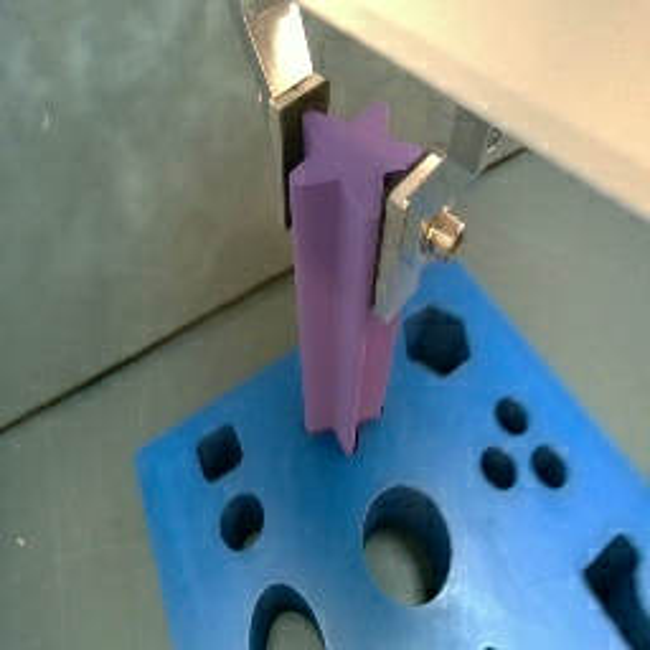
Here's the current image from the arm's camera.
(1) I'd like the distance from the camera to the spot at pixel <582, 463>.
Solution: approximately 0.205 metres
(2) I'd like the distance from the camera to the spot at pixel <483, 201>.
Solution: approximately 0.379 metres
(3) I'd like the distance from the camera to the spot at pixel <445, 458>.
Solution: approximately 0.210 metres
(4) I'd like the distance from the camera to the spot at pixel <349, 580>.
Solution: approximately 0.185 metres
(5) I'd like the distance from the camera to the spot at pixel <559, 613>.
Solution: approximately 0.174 metres
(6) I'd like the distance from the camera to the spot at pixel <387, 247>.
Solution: approximately 0.120 metres
